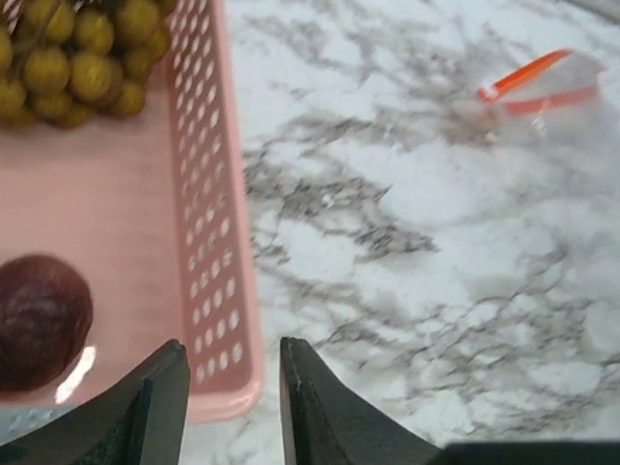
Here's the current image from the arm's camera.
pixel [280, 199] distance to camera (millimeters): 367
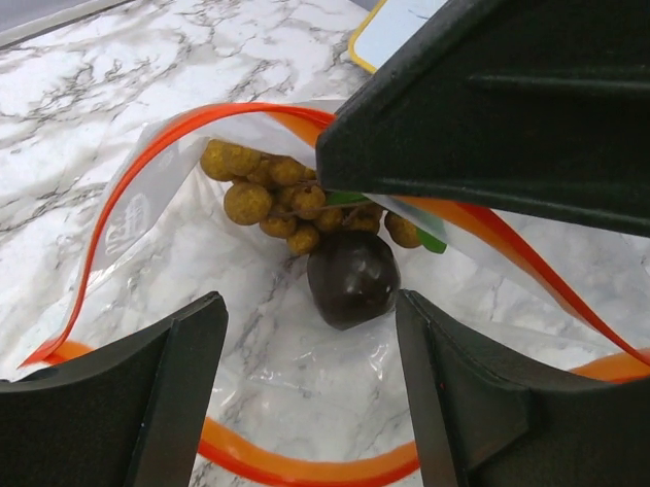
pixel [415, 428] distance to camera (millimeters): 119
